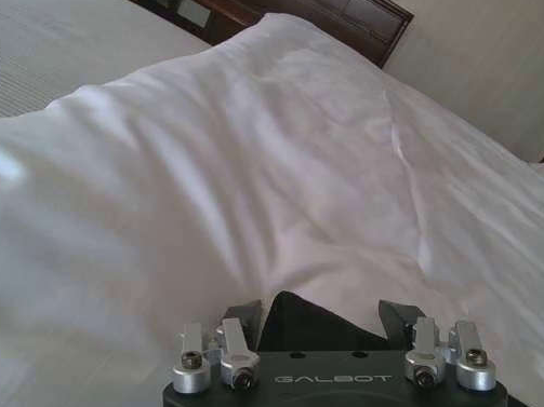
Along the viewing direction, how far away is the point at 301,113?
The range from the camera to the point at 301,113 is 48.7 centimetres.
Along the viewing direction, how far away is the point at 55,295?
The range from the camera to the point at 55,295 is 15.3 centimetres.
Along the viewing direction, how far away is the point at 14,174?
The range from the camera to the point at 14,174 is 19.3 centimetres.
